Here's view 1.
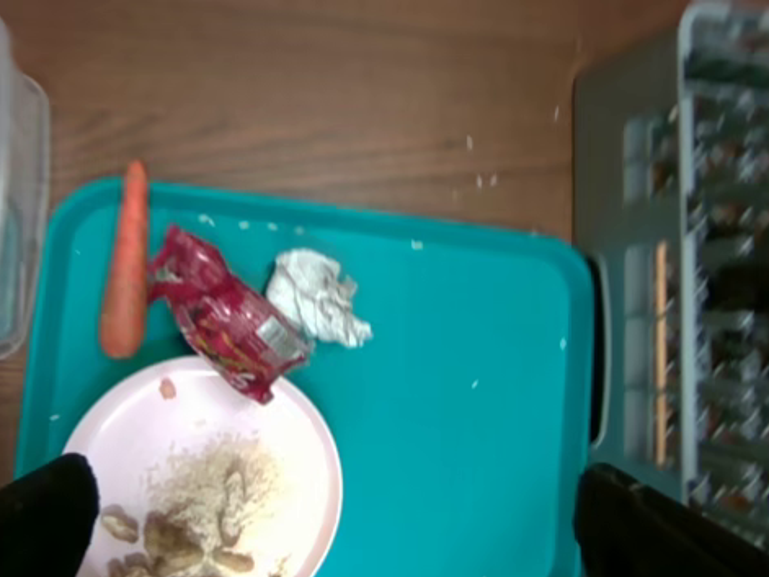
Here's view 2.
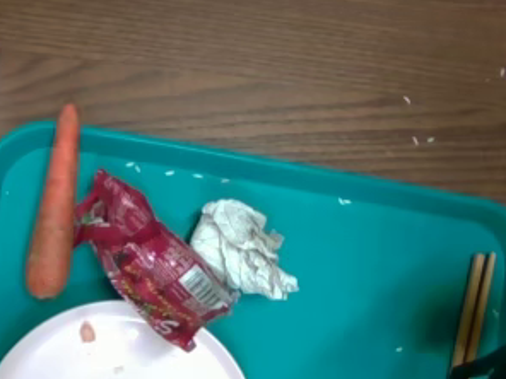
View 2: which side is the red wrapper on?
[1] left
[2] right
1

